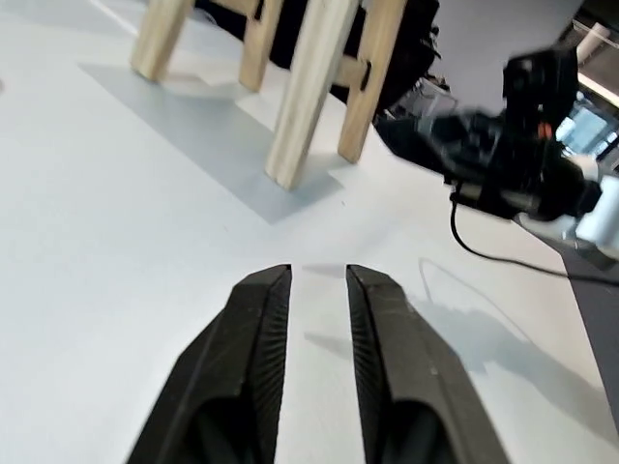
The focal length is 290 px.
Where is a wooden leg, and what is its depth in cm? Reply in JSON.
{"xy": [327, 23], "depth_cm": 24.2}
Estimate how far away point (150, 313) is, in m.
0.157
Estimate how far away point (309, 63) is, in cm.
25.8
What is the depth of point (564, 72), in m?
0.188
